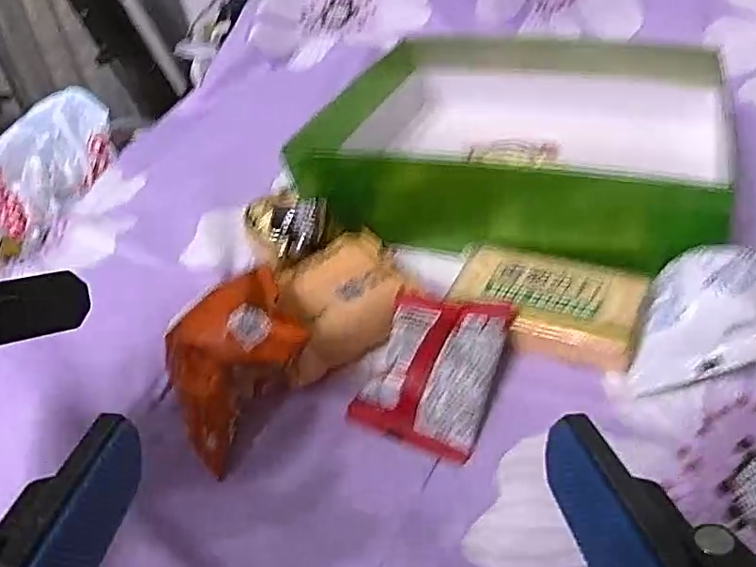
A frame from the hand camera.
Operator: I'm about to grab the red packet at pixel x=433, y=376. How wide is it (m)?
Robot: 0.056 meters
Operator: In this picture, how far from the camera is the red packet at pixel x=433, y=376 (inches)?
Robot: 9.9 inches
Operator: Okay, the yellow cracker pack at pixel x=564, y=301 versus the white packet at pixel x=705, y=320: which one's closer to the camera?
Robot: The white packet
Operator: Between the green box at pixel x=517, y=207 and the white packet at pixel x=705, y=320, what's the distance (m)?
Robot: 0.118 meters
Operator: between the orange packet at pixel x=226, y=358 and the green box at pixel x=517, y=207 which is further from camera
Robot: The green box
